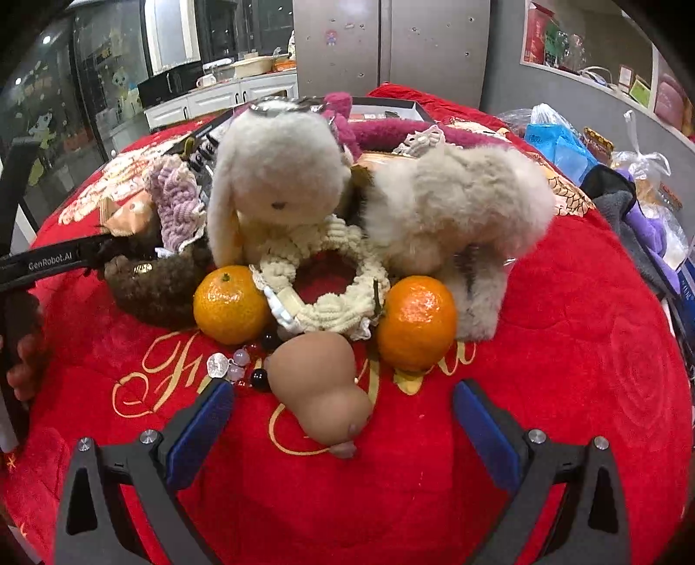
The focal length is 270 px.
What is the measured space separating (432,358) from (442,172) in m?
0.073

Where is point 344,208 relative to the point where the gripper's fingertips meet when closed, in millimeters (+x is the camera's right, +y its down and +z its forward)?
(0, -83, 3)

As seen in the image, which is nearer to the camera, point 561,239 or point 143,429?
point 143,429

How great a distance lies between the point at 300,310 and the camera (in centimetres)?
10.5

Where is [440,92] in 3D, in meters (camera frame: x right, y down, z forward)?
(0.460, -0.974, 0.908)

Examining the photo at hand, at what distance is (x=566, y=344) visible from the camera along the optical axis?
0.375ft

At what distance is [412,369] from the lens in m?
0.103

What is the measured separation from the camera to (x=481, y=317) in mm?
113

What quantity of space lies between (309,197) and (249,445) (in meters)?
0.102

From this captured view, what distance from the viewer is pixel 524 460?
54mm

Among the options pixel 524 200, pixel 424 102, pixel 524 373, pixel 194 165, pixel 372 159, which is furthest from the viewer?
pixel 424 102

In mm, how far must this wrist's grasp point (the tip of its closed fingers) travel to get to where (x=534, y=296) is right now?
126

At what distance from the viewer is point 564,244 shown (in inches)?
6.61

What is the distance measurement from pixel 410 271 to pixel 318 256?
4.6cm

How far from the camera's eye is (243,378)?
0.109 metres

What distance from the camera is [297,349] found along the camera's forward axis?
89 millimetres

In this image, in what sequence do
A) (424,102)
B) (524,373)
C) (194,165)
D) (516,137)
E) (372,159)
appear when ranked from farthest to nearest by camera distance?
(424,102)
(516,137)
(194,165)
(372,159)
(524,373)

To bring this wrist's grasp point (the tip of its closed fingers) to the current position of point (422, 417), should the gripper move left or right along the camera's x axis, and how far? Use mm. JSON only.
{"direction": "right", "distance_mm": 32}

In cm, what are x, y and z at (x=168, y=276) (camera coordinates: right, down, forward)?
(-8.7, -1.2, 11.3)

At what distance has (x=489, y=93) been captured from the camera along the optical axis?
0.852m

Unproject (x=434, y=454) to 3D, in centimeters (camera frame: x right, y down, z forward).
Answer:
(3.7, 6.2, 9.0)

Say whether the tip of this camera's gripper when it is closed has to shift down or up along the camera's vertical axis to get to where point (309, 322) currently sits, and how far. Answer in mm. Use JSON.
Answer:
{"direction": "up", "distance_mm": 28}

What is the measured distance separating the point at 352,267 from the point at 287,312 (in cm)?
5.1

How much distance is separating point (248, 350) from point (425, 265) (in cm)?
8.8

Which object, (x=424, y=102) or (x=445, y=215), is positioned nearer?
(x=445, y=215)

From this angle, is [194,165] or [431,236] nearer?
[431,236]

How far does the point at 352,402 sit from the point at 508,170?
4.31 inches
